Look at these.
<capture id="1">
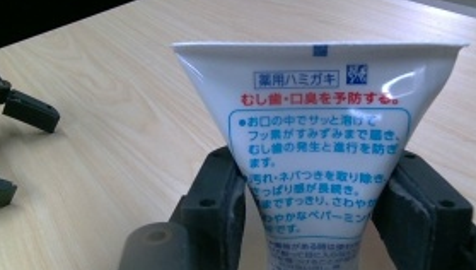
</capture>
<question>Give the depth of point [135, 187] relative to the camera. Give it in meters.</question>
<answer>0.27 m.</answer>
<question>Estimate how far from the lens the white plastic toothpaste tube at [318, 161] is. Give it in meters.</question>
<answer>0.08 m.</answer>
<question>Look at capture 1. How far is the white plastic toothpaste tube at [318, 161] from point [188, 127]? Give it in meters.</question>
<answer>0.24 m.</answer>
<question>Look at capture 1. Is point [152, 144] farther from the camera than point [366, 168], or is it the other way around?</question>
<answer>Point [152, 144].</answer>
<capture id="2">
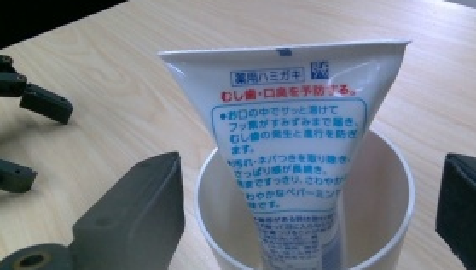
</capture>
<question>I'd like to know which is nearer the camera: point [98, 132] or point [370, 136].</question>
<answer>Point [370, 136].</answer>
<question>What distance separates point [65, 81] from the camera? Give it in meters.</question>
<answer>0.42 m.</answer>
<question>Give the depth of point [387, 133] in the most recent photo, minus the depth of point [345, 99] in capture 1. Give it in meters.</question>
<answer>0.20 m.</answer>
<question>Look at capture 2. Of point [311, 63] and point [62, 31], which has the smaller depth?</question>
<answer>Point [311, 63].</answer>
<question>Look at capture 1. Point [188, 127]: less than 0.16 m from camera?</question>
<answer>No.</answer>
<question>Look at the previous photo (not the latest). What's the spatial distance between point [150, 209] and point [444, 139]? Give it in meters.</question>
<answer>0.21 m.</answer>
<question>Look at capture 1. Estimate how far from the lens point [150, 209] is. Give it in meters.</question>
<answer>0.25 m.</answer>
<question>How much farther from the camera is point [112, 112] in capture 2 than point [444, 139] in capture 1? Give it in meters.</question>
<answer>0.10 m.</answer>
